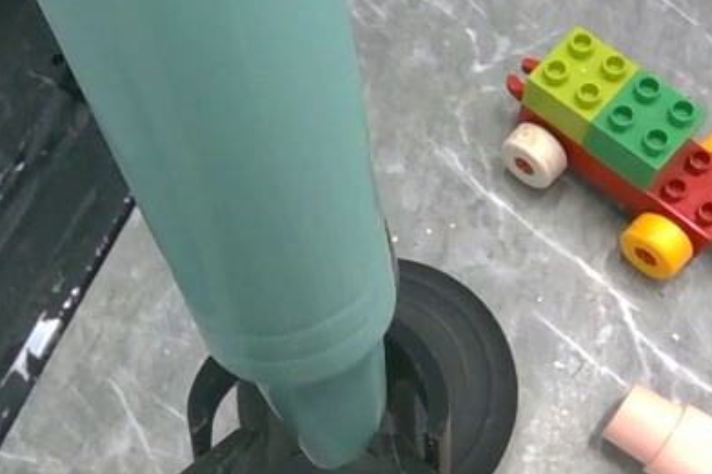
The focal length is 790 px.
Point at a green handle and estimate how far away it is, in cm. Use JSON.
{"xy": [222, 142], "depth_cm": 9.8}
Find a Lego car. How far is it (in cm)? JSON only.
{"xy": [634, 151], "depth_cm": 30.0}
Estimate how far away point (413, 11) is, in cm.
38.0
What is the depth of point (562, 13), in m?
0.37
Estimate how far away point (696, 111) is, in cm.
29.8
